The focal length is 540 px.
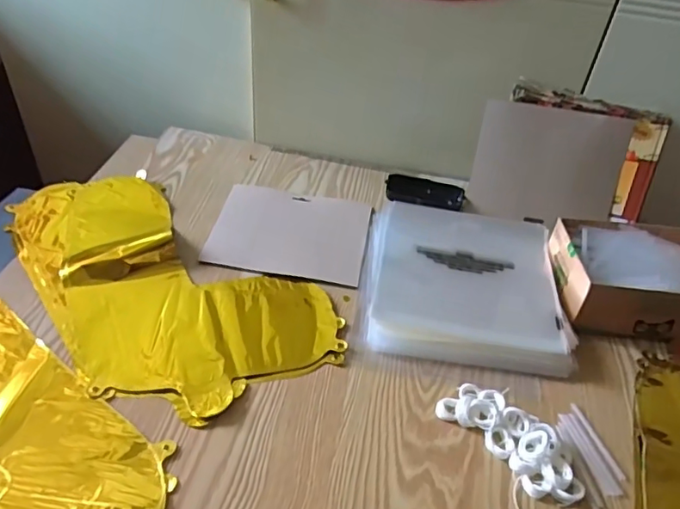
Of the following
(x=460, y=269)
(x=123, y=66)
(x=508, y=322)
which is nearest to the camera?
(x=508, y=322)

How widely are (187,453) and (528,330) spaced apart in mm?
362

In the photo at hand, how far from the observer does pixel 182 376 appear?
515 mm

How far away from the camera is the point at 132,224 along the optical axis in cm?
68.4

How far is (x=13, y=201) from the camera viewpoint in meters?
0.729

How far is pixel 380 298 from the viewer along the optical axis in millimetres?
588

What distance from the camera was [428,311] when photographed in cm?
58.8

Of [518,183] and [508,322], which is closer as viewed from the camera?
[508,322]

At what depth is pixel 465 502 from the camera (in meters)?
0.447

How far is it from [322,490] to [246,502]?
0.062 m

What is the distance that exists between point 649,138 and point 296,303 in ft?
1.717

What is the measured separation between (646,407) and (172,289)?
20.33 inches

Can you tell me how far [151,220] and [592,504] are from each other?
0.579 metres

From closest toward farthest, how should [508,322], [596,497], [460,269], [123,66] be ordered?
1. [596,497]
2. [508,322]
3. [460,269]
4. [123,66]

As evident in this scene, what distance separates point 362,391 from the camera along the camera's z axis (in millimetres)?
522

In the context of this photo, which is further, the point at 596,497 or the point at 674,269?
the point at 674,269

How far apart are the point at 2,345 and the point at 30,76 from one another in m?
0.726

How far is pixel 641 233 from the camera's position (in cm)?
66.3

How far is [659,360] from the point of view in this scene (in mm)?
586

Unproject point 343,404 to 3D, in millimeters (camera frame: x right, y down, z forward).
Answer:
(3, 143, 509)

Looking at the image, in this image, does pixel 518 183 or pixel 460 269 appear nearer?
pixel 460 269

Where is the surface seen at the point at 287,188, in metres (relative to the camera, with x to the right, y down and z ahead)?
(-0.077, -0.097, 0.792)

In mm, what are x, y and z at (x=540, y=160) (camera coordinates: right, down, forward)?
(272, -127, 726)
